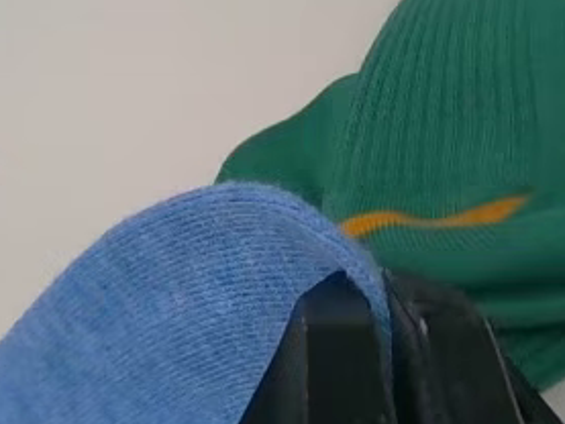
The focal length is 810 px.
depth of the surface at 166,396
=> Approximately 11.2 centimeters.
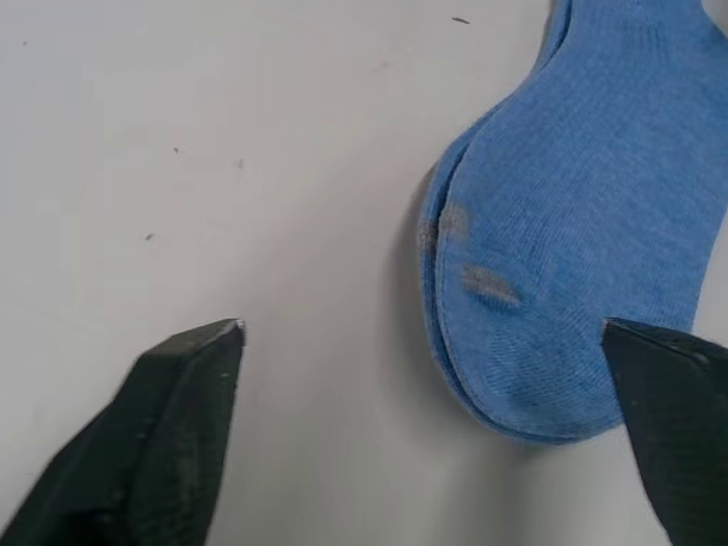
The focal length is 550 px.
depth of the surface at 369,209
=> Approximately 15.8 centimeters.
